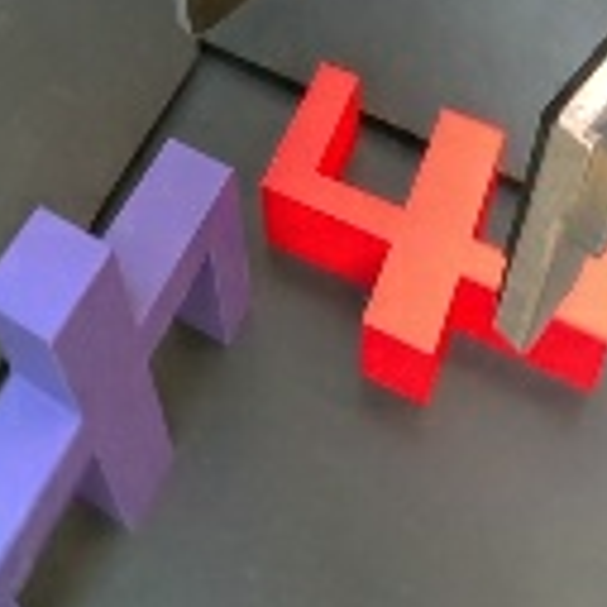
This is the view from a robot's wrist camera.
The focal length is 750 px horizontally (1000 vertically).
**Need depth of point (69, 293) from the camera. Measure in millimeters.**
Looks like 223 mm.

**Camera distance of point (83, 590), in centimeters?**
28.8 cm, roughly.

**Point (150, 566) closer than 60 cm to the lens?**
yes

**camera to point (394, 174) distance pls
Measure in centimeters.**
Around 37.4 cm.

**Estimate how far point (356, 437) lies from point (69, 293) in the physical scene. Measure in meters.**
Just about 0.135 m.

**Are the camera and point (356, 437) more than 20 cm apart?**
yes

